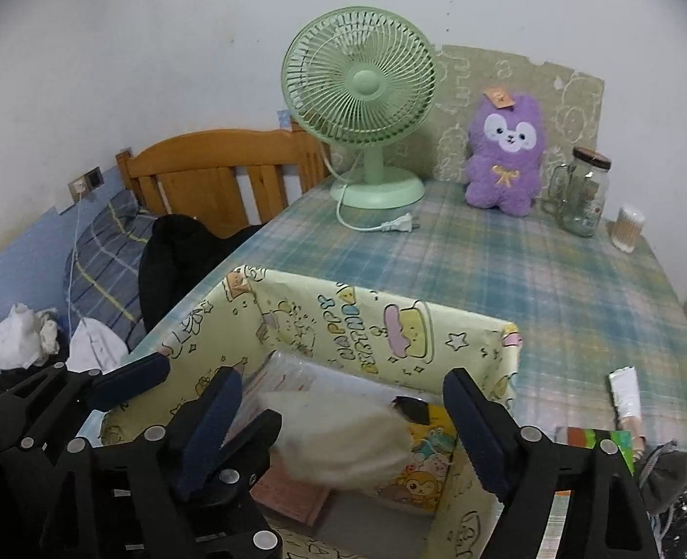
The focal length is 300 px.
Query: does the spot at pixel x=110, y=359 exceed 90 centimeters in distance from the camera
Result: No
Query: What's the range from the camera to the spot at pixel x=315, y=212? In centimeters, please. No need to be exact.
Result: 50 centimeters
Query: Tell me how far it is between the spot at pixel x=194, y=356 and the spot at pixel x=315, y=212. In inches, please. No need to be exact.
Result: 14 inches
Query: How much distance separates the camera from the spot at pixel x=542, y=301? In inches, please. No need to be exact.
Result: 12 inches
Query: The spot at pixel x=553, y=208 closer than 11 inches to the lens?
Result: No
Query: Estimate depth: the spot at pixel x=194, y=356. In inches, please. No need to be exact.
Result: 7 inches
